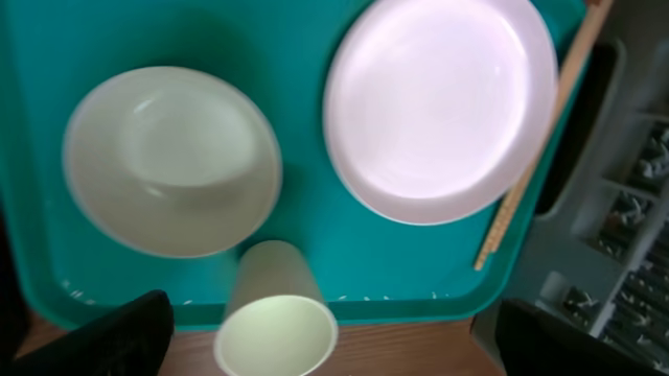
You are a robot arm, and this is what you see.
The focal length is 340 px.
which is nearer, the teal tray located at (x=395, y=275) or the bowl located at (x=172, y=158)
The bowl

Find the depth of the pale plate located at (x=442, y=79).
26.2 centimeters

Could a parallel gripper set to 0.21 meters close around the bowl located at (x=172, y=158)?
Yes

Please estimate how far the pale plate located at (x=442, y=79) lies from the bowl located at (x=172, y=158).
21.0 centimeters

